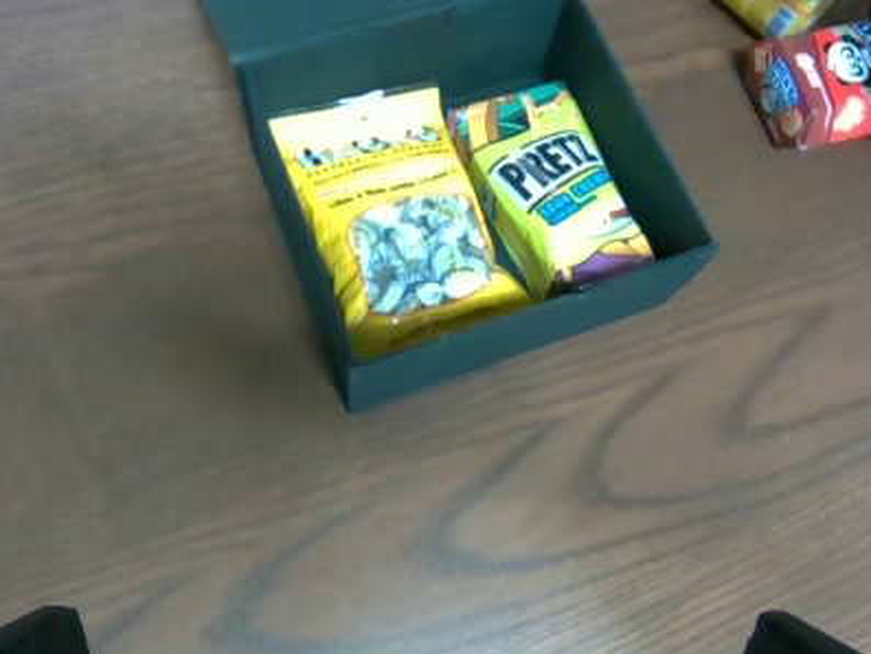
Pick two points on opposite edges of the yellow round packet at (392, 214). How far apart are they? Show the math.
Physical span ≈ 9.5 cm
Edge pixels: (316, 243), (470, 185)
Span in pixels = √((470 − 316)² + (243 − 185)²) = 165 px
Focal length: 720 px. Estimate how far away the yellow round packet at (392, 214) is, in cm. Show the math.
Depth = focal length × physical span / span in pixels = 720 × 9.5 / 165 = 41.5 cm
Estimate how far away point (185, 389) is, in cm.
40.2
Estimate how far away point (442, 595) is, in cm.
38.0
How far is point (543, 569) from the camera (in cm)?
38.8
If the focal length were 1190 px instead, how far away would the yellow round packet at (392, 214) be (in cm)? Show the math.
Depth = focal length × physical span / span in pixels = 1190 × 9.5 / 165 = 68.5 cm
